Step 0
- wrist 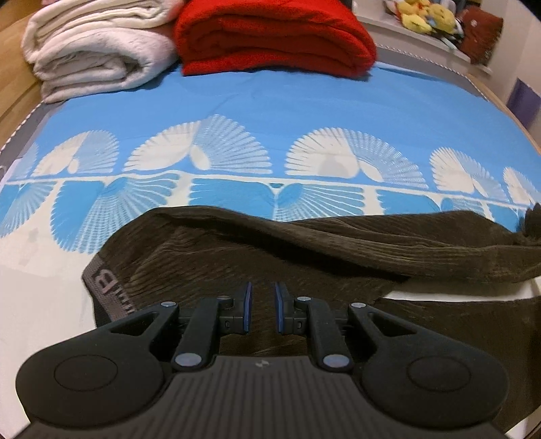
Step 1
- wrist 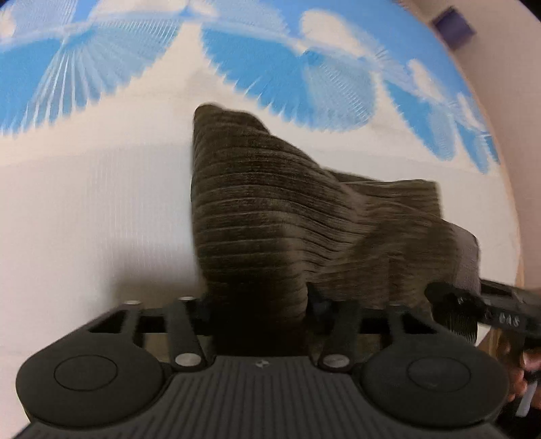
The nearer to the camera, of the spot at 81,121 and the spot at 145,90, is the spot at 81,121.
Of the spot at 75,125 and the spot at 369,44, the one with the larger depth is the spot at 369,44.
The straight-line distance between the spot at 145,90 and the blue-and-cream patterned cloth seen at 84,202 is 4.4 in.
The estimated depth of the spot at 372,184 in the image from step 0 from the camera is 15.3 in.
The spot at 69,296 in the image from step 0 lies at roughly 10.4 in from the camera.
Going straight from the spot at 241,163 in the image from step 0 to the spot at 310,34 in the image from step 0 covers 16.8 in.
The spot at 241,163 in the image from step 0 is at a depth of 15.8 in.
